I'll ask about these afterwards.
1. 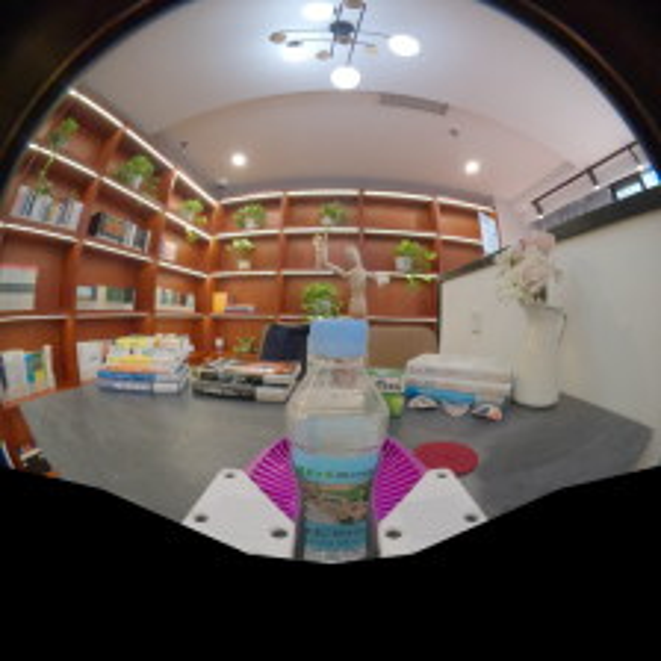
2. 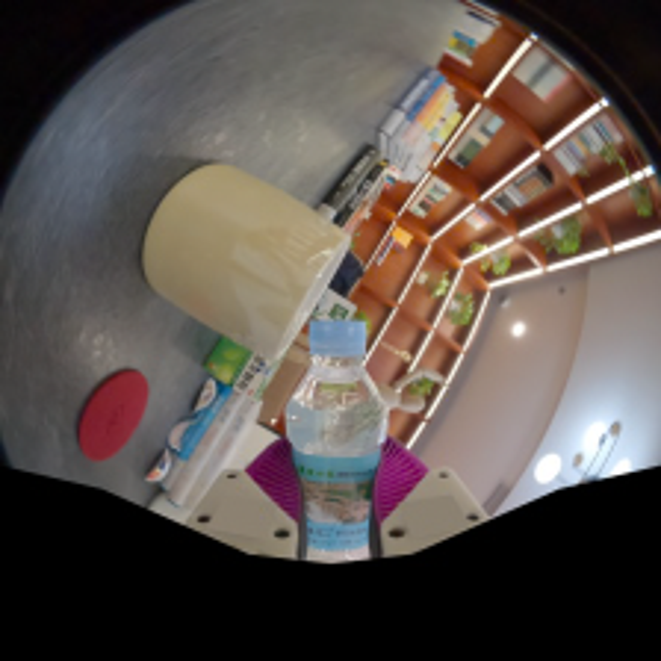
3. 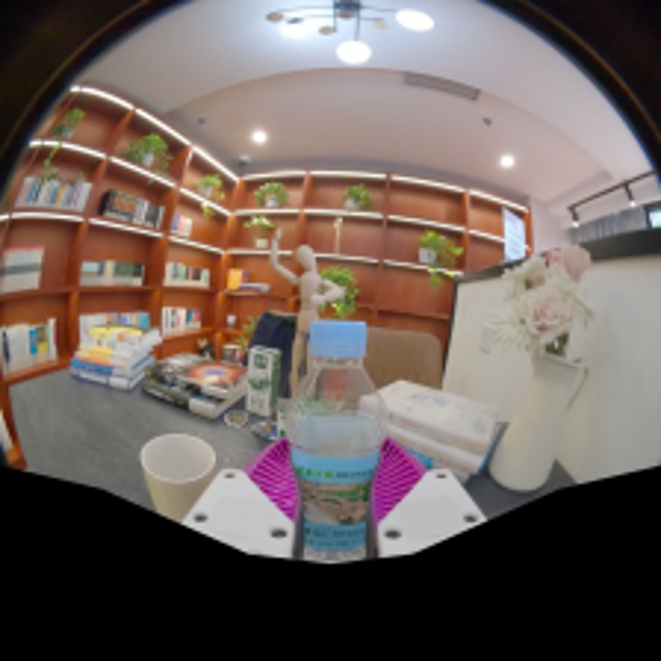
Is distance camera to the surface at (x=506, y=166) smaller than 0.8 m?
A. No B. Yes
A
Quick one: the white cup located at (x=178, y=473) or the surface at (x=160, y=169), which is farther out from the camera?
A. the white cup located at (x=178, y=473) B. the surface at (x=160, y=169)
B
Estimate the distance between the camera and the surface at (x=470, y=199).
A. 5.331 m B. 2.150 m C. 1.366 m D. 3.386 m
B
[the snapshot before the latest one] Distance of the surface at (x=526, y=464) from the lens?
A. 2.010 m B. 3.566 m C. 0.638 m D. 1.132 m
D
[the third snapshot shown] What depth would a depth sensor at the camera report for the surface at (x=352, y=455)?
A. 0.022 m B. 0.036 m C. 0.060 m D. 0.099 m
D
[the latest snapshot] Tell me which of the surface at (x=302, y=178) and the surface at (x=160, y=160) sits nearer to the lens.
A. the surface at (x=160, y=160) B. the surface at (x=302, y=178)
A
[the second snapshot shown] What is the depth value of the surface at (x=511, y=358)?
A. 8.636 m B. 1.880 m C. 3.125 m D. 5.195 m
B
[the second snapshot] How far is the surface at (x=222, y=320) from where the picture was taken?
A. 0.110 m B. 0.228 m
A
